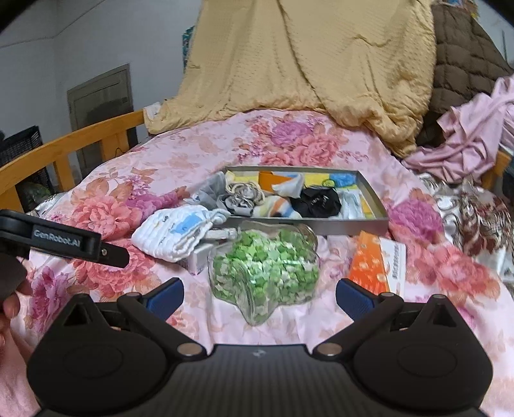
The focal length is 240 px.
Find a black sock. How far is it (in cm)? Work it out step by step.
Pixel: (317, 200)
Opposite edges: (290, 202), (340, 202)
Size in the image = 340 − 290 = 50 px
True size ≈ 9.2 cm
Distance = focal length × true size ÷ size in the image = 240 × 9.2 ÷ 50 = 44.2 cm
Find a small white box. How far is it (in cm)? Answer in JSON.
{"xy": [200, 261], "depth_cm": 33.3}
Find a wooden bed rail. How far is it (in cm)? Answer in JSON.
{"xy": [74, 144], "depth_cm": 50.1}
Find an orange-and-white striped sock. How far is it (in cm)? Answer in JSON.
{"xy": [272, 205], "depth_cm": 40.8}
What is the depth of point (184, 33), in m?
1.071
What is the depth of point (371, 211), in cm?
45.6
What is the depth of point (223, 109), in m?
0.851
